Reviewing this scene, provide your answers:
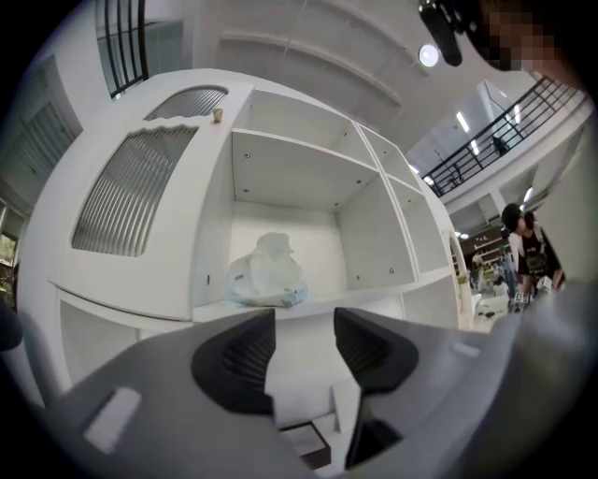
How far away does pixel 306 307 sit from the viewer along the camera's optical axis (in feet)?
0.534

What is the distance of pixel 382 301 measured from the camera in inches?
19.64

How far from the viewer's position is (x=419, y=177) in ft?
4.526

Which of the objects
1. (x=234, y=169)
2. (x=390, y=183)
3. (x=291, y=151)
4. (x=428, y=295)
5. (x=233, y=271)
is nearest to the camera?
(x=233, y=271)

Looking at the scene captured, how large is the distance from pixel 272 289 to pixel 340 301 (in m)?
0.097

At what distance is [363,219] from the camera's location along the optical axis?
16.84 inches

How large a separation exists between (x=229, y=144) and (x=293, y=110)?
1.247ft

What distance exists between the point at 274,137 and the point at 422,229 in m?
0.613

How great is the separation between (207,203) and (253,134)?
0.181 meters

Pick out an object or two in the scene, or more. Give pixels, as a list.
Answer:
- dark balcony railing [505, 132]
- round ceiling lamp [429, 55]

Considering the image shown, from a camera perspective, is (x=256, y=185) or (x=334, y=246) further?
(x=334, y=246)

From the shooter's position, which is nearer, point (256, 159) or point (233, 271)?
point (233, 271)

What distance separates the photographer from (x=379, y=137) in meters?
0.520

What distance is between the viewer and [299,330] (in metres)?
0.360

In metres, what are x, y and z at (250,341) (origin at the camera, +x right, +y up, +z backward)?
(-0.030, -0.062, -0.071)

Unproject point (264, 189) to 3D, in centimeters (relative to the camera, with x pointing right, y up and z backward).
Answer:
(-11.1, 14.8, -40.4)

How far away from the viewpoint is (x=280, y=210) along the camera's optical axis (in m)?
0.483

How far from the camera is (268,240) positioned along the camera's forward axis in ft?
0.583
